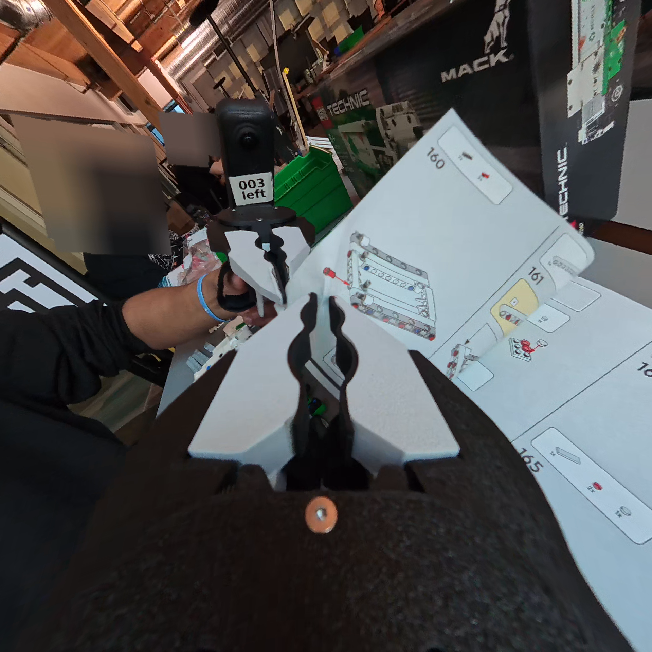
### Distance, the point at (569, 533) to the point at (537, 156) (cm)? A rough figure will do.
I'd say 22 centimetres.

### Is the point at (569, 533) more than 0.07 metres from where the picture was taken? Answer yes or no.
yes

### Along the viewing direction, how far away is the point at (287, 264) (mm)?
I'd say 183 millimetres.

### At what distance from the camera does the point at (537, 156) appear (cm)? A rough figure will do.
Approximately 18 centimetres.

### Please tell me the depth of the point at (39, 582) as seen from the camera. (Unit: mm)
Around 252 millimetres.

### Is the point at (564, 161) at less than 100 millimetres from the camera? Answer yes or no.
no

